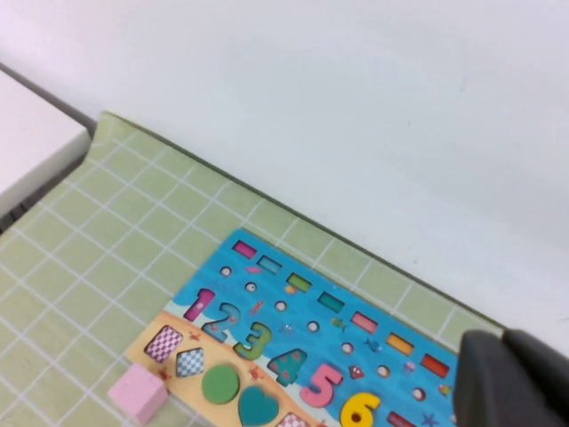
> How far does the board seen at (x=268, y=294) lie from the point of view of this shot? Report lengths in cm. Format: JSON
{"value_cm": 57.2}
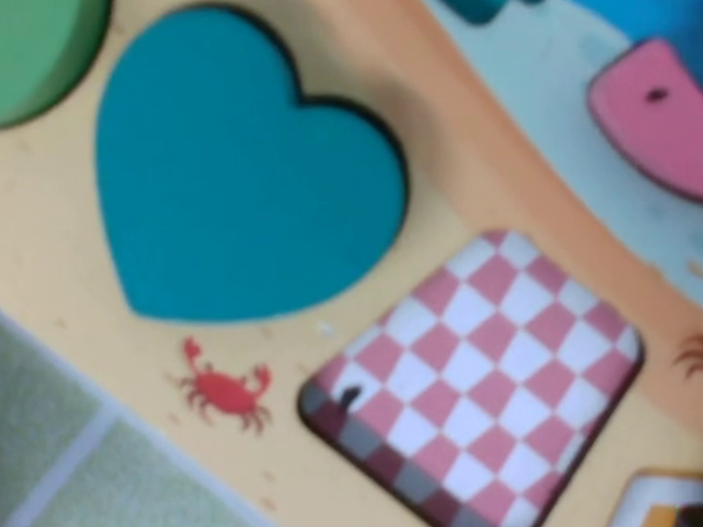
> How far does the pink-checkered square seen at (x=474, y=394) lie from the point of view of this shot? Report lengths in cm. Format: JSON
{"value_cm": 12.2}
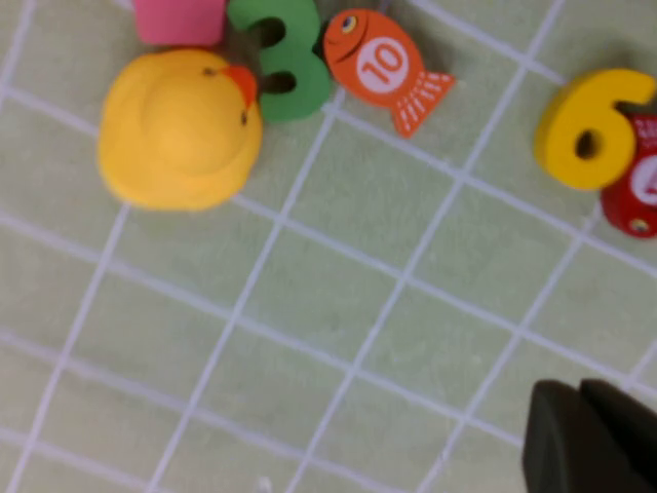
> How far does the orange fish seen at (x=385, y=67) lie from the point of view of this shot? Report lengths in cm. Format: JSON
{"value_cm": 19.6}
